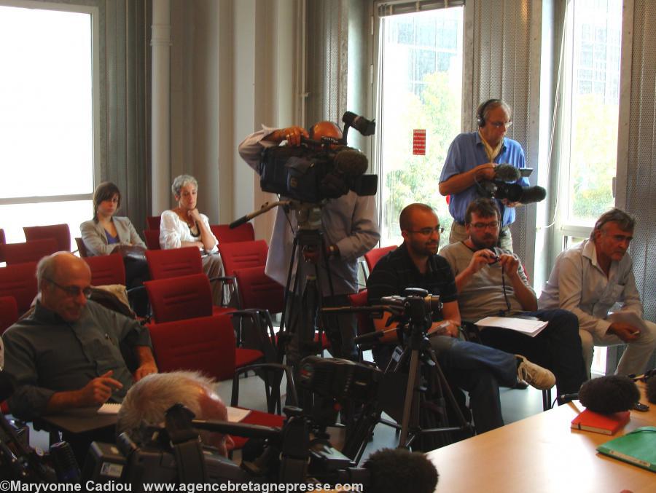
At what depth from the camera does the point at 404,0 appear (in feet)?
20.2

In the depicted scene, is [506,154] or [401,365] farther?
[506,154]

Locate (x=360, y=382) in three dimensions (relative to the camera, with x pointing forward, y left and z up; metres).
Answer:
(1.46, -0.06, -0.26)

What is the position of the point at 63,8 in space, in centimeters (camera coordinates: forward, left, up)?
(684, 236, 212)

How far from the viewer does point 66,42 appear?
22.8 ft

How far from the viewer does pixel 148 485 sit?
3.57ft

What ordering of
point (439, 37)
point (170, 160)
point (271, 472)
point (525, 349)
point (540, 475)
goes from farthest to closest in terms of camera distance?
1. point (170, 160)
2. point (439, 37)
3. point (525, 349)
4. point (540, 475)
5. point (271, 472)

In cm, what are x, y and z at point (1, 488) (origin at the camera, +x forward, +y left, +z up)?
(214, 91, -67)

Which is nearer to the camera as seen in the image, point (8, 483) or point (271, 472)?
point (271, 472)

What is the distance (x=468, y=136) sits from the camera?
4641mm

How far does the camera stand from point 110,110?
7.21m

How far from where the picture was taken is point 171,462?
108cm

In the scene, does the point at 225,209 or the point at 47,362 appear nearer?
the point at 47,362

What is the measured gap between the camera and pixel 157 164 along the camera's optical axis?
7.25m

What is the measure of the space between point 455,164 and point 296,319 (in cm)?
151

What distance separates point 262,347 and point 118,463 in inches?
113

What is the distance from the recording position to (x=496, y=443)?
218 centimetres

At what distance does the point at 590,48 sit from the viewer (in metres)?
5.08

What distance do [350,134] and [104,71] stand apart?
2.45 m

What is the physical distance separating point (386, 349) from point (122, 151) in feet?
15.0

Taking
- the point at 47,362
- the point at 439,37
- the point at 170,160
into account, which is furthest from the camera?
the point at 170,160

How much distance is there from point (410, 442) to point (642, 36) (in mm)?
2943

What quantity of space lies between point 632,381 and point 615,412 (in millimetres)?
131
